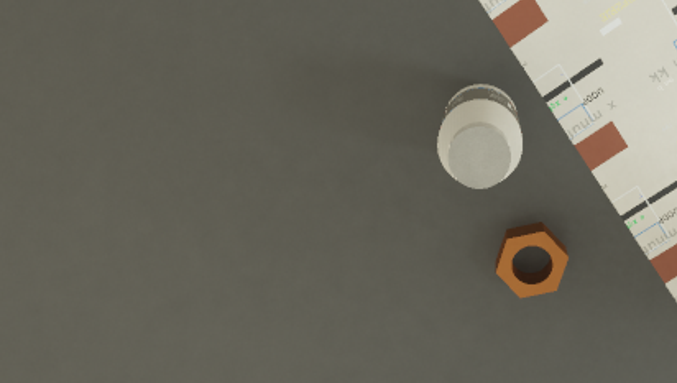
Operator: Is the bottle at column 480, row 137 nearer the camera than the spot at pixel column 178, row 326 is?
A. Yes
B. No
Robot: A.
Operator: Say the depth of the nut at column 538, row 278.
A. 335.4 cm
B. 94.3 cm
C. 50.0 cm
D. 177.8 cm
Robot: C.
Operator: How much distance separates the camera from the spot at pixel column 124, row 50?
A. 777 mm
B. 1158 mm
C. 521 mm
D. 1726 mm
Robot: C.
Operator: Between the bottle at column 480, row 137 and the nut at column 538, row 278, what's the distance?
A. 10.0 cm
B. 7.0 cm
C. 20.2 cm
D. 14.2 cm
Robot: D.
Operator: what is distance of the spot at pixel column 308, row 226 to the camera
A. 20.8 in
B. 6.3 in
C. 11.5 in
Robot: A.
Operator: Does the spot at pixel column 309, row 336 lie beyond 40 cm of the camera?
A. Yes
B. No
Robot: A.
